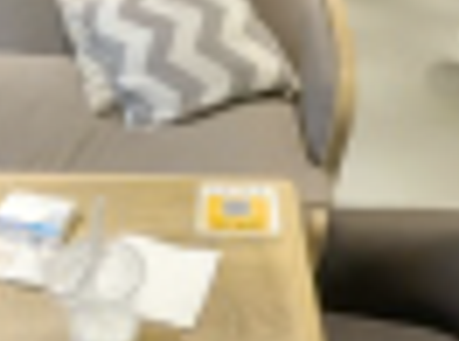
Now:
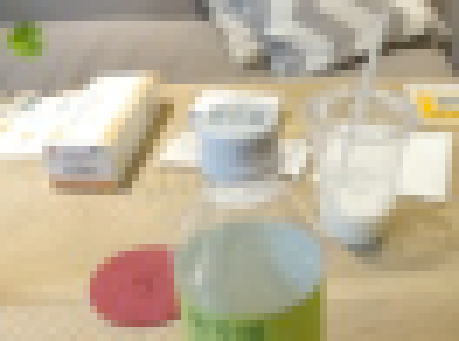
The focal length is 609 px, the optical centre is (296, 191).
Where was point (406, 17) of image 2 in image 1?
[256, 72]
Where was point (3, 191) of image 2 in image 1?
out of view
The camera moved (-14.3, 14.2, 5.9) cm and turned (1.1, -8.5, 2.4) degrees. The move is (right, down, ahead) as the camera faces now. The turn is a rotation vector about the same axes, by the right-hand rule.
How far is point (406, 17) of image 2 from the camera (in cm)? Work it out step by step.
In image 1: (256, 72)
Lens distortion: too large to triangulate
Depth by eye ≈ 132.4 cm
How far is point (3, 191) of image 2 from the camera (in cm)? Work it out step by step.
In image 1: out of view, so can't triangulate
Depth by eye ≈ 57.1 cm
